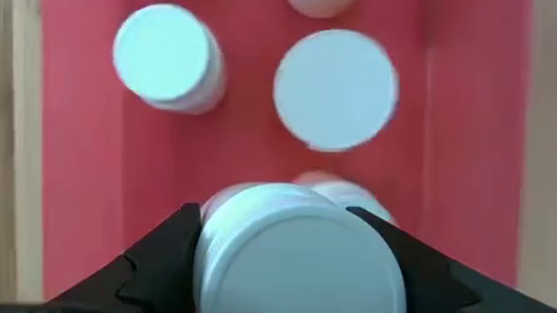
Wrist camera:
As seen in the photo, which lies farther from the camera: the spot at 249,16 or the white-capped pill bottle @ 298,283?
spot at 249,16
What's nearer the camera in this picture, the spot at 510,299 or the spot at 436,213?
spot at 510,299
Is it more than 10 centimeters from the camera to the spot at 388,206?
yes
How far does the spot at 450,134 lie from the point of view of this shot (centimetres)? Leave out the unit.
21.1
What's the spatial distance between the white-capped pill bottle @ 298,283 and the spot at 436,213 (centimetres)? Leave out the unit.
17.2
